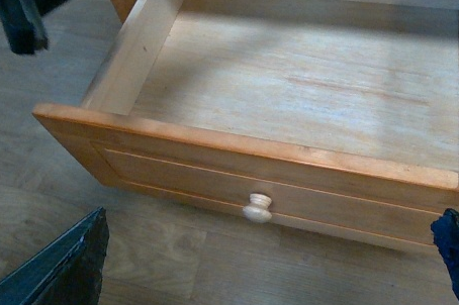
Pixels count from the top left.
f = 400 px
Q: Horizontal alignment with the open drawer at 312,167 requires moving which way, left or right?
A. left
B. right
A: B
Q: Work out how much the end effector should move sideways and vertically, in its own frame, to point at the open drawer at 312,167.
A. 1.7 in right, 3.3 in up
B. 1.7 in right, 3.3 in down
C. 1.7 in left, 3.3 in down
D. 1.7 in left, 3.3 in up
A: B
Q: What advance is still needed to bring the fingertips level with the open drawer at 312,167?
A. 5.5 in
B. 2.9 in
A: A
